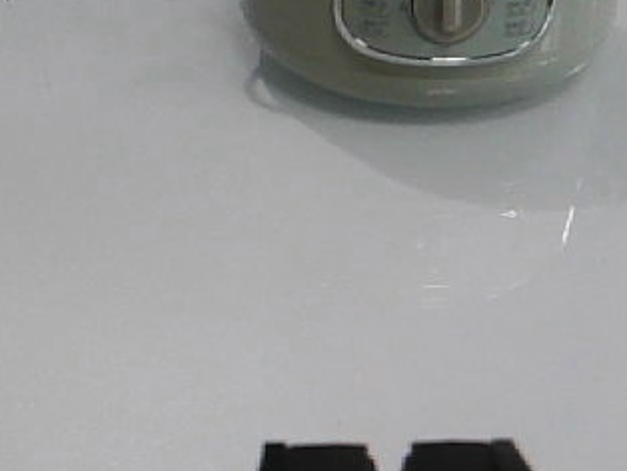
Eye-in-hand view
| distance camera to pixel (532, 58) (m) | 0.562 |
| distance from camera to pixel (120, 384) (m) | 0.427 |
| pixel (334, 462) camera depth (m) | 0.113 |
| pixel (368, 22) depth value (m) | 0.543 |
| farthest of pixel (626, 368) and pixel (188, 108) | pixel (188, 108) |
